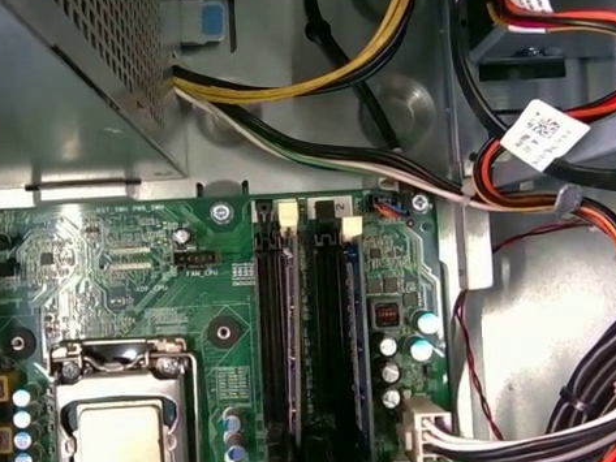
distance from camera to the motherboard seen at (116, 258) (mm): 184
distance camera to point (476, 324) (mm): 205
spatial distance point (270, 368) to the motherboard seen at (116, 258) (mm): 69
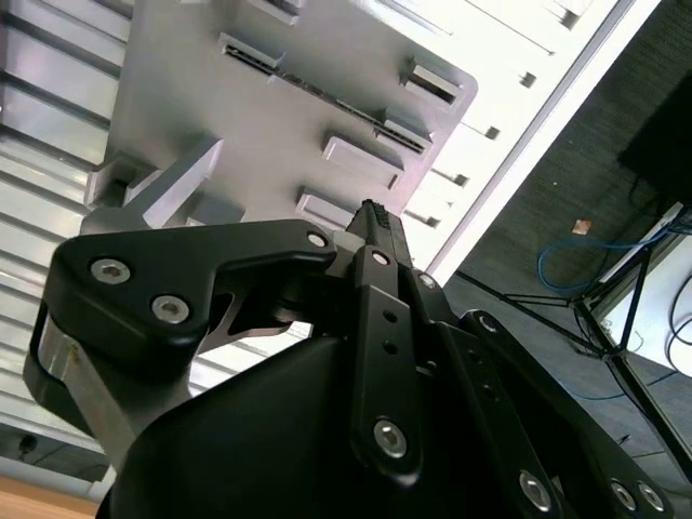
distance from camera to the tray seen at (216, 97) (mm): 289
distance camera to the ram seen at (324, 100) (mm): 284
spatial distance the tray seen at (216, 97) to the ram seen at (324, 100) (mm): 74
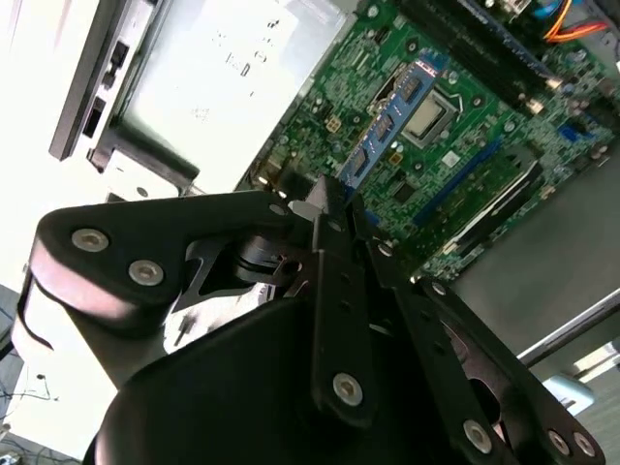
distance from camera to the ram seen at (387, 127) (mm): 148
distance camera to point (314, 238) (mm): 117
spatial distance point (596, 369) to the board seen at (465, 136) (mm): 376
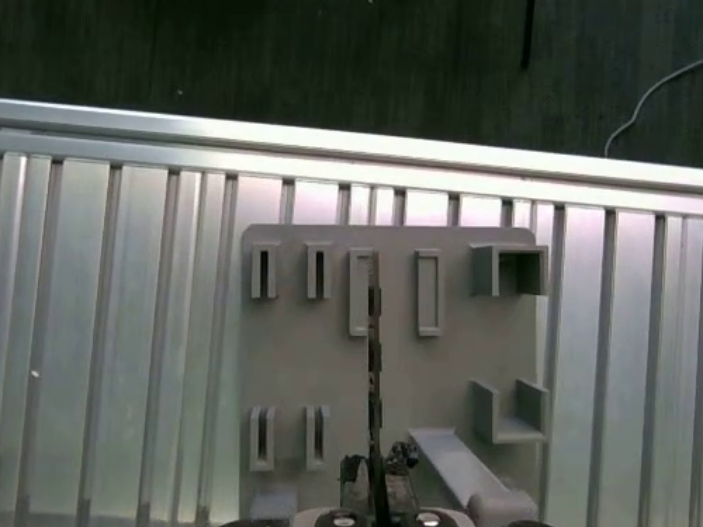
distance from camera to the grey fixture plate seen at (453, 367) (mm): 393
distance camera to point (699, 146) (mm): 1319
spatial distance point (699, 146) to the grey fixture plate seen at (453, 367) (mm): 1244
